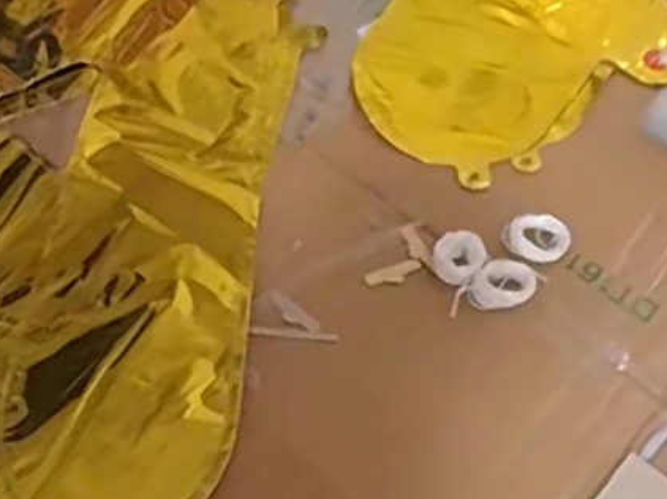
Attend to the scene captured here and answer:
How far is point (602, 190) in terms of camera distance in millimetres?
485

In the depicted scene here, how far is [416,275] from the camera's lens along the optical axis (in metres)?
0.443

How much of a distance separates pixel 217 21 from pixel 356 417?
253 mm

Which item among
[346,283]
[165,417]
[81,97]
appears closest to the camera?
[165,417]

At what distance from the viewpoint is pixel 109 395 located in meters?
0.395

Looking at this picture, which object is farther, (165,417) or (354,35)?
(354,35)

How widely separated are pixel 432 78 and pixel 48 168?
0.708ft

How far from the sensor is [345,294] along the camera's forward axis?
0.436 m

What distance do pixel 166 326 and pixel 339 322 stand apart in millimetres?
81

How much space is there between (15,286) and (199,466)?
0.433ft

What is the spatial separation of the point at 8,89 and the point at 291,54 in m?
0.163

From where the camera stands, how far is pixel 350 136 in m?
0.491

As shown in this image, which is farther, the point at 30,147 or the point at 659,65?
the point at 659,65

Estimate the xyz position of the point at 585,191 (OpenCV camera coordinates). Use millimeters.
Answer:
(126, -29, 484)

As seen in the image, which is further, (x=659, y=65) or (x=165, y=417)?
(x=659, y=65)

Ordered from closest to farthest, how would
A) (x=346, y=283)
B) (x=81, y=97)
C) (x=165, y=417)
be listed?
(x=165, y=417) → (x=346, y=283) → (x=81, y=97)

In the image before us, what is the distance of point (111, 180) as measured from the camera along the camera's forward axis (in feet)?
1.495

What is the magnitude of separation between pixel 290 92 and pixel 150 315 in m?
0.157

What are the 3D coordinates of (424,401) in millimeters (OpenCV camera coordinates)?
(40, 68, 415)

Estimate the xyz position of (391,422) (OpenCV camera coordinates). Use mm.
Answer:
(25, 77, 408)

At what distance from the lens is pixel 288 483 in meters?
0.385

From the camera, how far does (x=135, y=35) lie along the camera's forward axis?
1.710ft

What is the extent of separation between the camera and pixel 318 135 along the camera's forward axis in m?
0.489
